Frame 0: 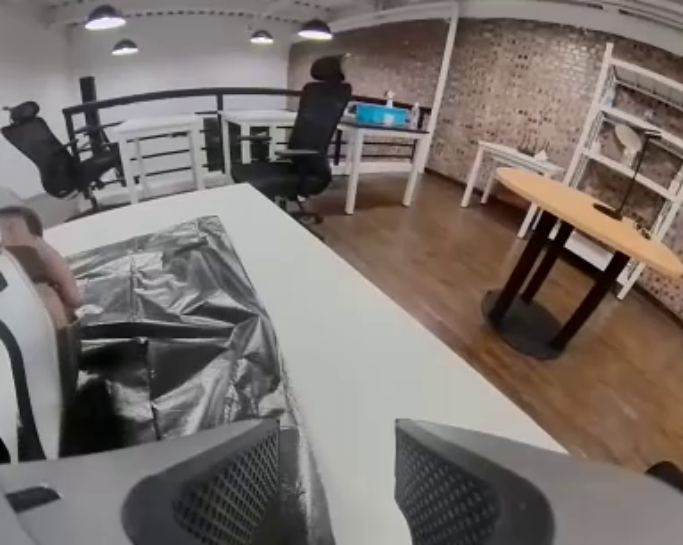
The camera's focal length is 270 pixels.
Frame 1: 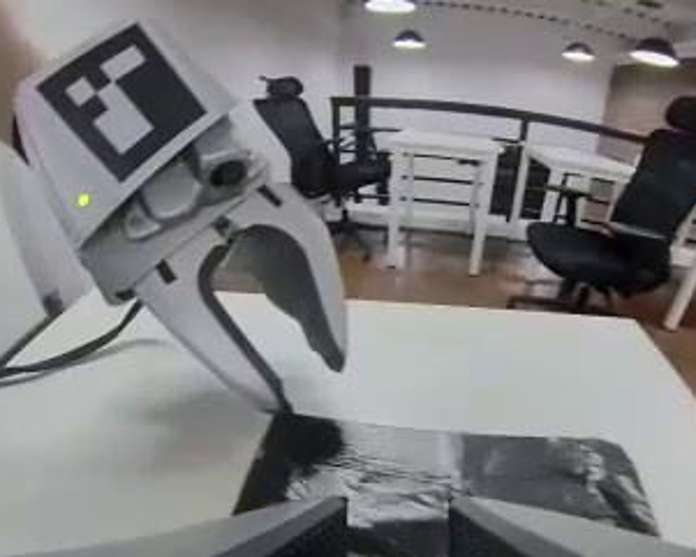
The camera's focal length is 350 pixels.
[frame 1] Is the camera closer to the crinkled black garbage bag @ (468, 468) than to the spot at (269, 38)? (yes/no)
yes
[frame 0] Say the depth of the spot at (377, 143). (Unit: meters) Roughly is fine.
3.7
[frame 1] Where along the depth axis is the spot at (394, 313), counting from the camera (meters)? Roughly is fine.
0.3
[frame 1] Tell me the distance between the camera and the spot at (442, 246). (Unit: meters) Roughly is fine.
2.4
